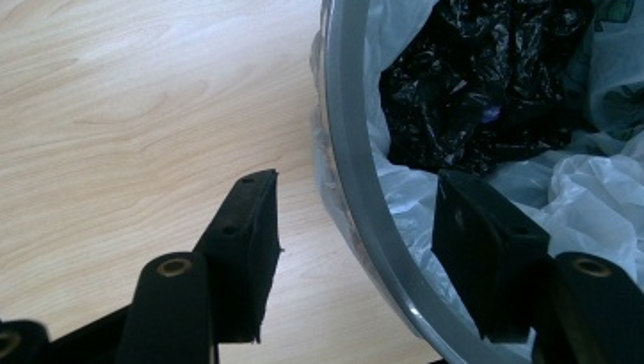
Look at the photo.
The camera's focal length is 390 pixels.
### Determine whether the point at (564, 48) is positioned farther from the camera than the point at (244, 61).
no

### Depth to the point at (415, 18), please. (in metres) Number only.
0.178

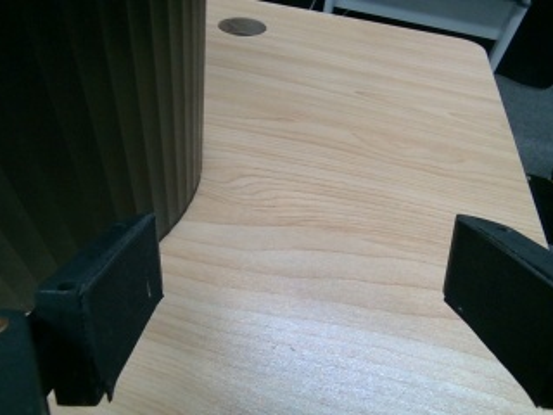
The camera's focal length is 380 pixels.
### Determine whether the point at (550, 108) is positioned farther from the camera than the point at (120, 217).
yes

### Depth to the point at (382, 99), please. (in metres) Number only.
0.302

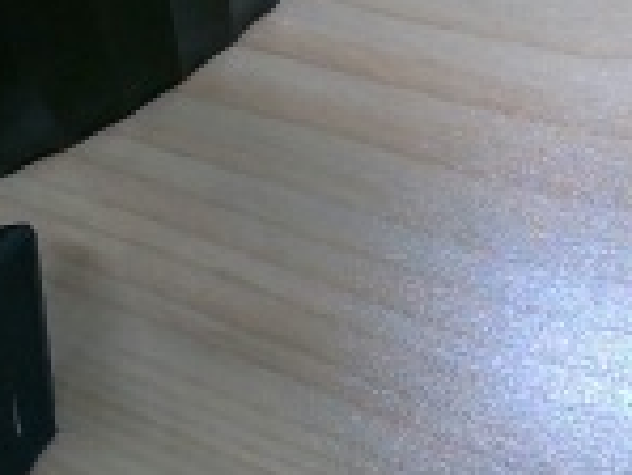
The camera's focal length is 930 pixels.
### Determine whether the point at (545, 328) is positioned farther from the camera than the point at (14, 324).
yes

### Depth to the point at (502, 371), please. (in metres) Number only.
0.102

